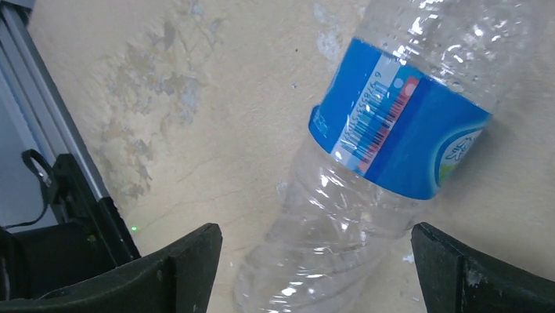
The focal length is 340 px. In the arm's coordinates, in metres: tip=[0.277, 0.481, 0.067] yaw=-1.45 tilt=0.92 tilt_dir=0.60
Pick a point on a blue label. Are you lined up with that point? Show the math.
Blue label: pixel (373, 165)
Going straight down, the gripper lands at: (316, 228)
Offset right in the image ≈ 0.035 m
Offset up in the image ≈ 0.029 m
Image right, in the arm's axes = (cos(yaw), sin(yaw)) = (cos(-1.45), sin(-1.45)) = (0.121, -0.993)
Image up, in the arm's axes = (-sin(yaw), cos(yaw)) = (0.993, 0.121)
Move = offset right × image right + offset up × image up = 0.035 × (0.121, -0.993) + 0.029 × (0.993, 0.121) = (0.033, -0.031) m
Target = tip + move = (0.277, 0.481) + (0.033, -0.031) = (0.310, 0.450) m
Distance to move = √(0.033² + (-0.031)²) = 0.045 m
Lined up (within 0.02 m)? 0.045 ≥ 0.02, so no
